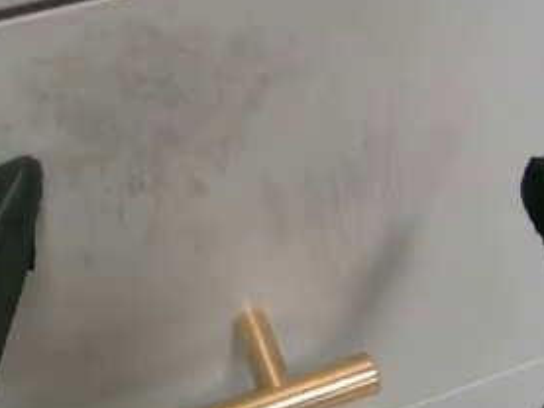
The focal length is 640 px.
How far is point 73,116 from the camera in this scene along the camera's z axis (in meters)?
0.144

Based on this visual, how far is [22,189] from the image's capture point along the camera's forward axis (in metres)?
0.128

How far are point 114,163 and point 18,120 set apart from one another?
27 millimetres

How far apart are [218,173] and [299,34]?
0.044 metres

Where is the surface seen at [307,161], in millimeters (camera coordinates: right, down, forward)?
(10, -12, 181)

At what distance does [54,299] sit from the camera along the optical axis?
0.180m

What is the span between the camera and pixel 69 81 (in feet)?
0.449

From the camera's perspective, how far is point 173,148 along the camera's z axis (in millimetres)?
161

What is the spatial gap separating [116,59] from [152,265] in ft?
0.230

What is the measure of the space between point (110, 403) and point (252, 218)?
0.297ft

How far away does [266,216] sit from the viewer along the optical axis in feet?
0.626

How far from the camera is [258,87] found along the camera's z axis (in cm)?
15.8

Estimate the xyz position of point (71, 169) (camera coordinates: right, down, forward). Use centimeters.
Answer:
(-4.9, -0.8, 15.4)

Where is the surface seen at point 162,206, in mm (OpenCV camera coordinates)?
(-30, 1, 173)

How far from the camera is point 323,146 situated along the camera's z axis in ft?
0.588

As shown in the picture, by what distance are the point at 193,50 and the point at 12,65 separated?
39 mm

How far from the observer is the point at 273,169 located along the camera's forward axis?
179 mm
